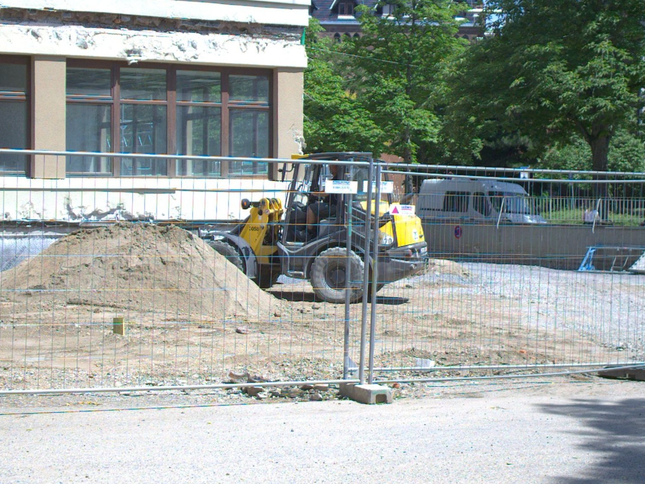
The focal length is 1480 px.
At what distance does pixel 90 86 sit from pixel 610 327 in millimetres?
20469

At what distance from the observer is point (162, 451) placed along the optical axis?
389 inches

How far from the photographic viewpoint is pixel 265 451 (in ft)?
32.8

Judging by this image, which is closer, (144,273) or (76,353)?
(76,353)

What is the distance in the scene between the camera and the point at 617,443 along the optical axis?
1053 cm

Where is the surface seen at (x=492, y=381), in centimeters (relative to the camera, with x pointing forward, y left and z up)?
(1385, -158, -129)

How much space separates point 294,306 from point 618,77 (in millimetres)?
24927

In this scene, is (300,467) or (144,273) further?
(144,273)

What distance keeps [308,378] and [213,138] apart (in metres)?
19.7

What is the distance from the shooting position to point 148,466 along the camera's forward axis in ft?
30.9

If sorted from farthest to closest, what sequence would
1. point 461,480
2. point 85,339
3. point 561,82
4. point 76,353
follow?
point 561,82 → point 85,339 → point 76,353 → point 461,480

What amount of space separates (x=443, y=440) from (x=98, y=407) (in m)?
2.95

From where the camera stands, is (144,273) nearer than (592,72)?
Yes

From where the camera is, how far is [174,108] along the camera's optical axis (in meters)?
39.4

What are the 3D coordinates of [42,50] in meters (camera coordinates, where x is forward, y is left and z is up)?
(30.88, 5.85, 3.98)

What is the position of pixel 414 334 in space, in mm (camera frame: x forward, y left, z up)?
(19393, -1198, -1203)

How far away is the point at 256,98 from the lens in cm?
3387

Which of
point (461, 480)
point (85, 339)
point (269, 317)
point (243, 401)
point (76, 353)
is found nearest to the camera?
point (461, 480)

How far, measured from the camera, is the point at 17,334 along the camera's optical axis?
17574 millimetres

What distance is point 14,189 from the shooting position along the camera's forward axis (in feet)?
101

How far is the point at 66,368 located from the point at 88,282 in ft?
23.9

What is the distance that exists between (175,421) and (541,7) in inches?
1326

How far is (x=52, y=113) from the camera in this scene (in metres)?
31.1
